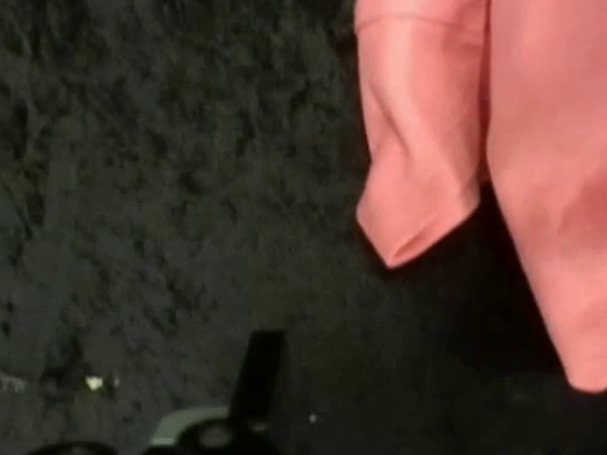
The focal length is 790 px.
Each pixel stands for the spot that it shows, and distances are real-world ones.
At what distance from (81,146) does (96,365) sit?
0.07 m

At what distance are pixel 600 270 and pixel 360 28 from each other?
0.10m

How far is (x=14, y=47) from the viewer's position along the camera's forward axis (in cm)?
27.2

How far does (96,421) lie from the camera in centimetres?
27.4

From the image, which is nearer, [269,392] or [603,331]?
[269,392]

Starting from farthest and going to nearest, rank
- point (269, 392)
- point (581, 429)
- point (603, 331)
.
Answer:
point (581, 429)
point (603, 331)
point (269, 392)

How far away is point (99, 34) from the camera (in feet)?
0.89

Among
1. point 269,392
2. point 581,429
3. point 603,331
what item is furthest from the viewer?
point 581,429

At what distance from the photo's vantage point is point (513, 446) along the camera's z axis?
0.27 meters

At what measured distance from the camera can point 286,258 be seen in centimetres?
27.0

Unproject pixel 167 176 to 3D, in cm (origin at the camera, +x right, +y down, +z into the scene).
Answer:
(-4.6, -1.7, 27.2)

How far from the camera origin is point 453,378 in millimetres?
268

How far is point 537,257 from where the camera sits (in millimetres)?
225

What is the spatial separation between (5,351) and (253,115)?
11.6cm

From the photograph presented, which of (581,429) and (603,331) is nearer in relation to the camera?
(603,331)

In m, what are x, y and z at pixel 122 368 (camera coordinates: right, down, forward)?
(-0.062, 0.048, 0.273)

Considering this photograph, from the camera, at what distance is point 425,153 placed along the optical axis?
0.763ft

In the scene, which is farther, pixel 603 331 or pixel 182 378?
pixel 182 378

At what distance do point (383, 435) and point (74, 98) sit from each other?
0.15 metres

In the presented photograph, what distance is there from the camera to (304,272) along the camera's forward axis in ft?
0.89

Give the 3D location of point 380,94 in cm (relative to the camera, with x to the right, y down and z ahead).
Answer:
(2.4, -4.0, 24.0)

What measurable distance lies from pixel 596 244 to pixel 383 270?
7.5cm

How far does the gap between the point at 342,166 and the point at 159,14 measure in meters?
0.08
